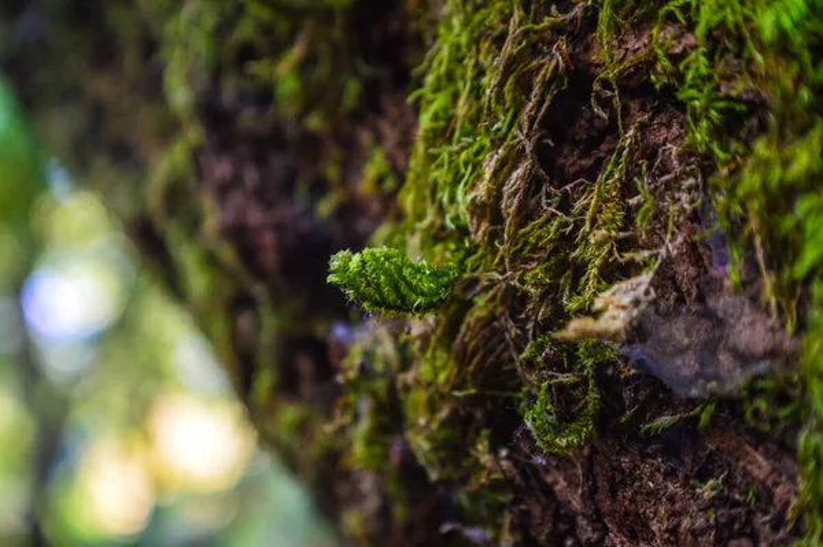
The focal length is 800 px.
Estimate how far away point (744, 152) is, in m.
0.14
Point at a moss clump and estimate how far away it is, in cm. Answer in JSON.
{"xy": [391, 280], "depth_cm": 16.2}
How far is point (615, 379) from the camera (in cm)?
16.0
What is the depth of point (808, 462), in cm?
13.6
